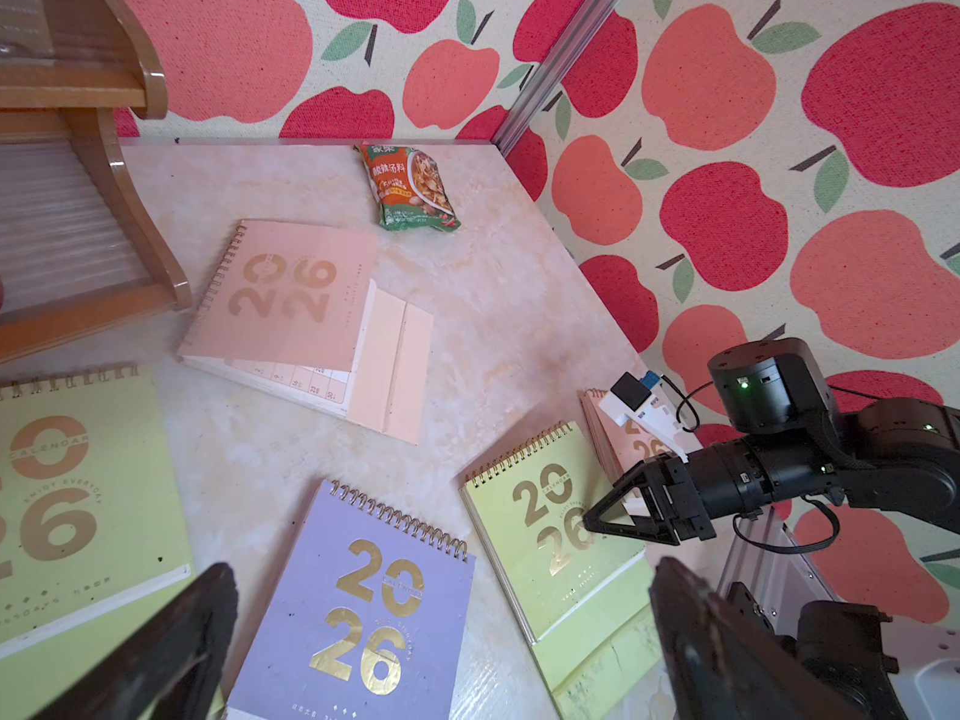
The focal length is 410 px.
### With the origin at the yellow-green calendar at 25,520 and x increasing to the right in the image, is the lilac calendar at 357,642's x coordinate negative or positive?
positive

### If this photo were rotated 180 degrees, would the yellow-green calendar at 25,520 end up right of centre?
yes

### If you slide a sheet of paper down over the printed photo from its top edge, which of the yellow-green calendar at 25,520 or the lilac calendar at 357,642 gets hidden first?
the yellow-green calendar

